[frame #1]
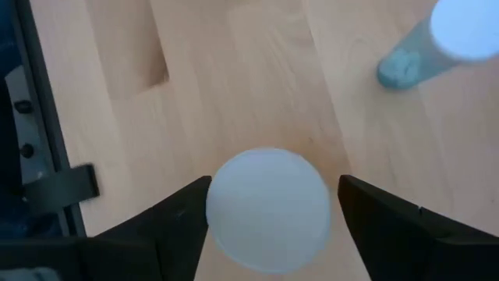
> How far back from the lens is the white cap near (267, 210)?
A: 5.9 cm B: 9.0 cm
B
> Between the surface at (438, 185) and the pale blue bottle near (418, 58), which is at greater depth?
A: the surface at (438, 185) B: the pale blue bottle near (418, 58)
A
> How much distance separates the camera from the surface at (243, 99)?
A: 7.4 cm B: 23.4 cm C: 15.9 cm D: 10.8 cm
C
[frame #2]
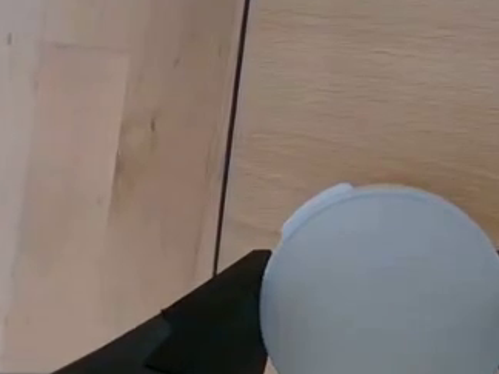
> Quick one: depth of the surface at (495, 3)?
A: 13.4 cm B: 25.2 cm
A
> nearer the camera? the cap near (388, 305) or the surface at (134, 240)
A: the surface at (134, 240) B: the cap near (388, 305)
B
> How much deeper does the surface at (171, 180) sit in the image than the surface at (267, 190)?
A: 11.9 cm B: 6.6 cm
B
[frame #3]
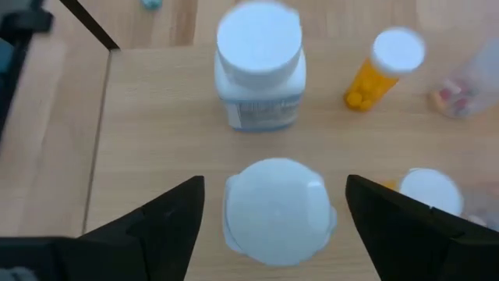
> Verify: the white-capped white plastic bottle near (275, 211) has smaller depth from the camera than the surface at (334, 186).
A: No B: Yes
B
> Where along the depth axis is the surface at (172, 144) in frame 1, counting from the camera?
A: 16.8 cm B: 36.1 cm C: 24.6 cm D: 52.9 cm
A
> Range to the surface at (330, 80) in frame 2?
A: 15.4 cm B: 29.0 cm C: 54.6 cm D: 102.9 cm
A
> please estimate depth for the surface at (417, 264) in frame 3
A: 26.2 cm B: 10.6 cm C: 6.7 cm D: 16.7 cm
C
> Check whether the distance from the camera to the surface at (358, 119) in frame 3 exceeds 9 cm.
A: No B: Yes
B
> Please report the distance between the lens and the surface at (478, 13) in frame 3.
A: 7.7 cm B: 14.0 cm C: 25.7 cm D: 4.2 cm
C
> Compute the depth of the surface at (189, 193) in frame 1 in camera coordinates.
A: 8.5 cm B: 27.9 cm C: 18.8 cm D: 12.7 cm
A
